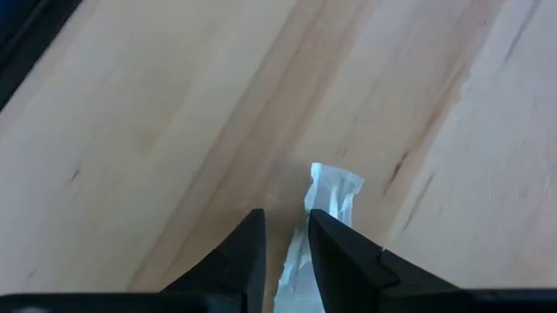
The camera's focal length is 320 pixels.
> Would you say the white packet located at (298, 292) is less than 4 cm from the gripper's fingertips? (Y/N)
Y
